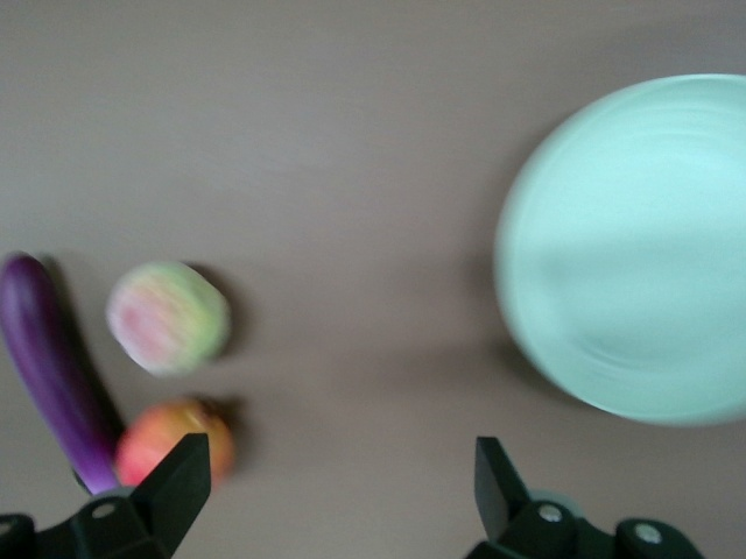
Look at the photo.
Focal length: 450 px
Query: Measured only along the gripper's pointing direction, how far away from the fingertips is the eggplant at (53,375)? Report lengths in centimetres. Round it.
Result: 18
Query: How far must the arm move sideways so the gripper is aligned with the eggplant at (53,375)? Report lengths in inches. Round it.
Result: left 9
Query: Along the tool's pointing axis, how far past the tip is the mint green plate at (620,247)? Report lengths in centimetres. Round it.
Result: 16
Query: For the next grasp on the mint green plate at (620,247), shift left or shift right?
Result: right
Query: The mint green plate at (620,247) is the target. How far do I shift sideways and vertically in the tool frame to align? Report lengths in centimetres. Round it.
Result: right 18; up 7
